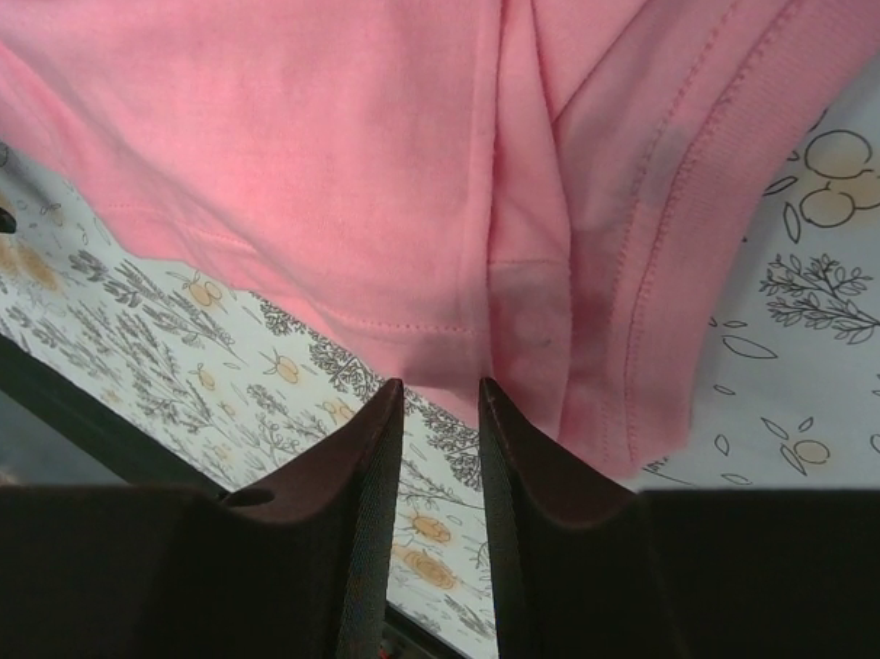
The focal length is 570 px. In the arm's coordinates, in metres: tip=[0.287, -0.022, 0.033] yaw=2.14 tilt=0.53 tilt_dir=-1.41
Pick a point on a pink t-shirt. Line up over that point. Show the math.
Pink t-shirt: at (314, 122)
Going straight down, the gripper lands at: (442, 386)
Gap right in the image ≈ -0.029 m
Gap up in the image ≈ 0.066 m
Image right, in the arm's axes = (cos(yaw), sin(yaw)) = (cos(2.14), sin(2.14)) = (-0.539, 0.842)
Image up, in the arm's axes = (-sin(yaw), cos(yaw)) = (-0.842, -0.539)
Move = gap right × image right + gap up × image up = -0.029 × (-0.539, 0.842) + 0.066 × (-0.842, -0.539) = (-0.040, -0.060) m
Target = tip + move = (0.287, -0.022) + (-0.040, -0.060) = (0.247, -0.082) m
Distance to move = √((-0.040)² + (-0.060)²) = 0.072 m
Lined up to begin with (within 0.02 m)? 0.072 ≥ 0.02, so no
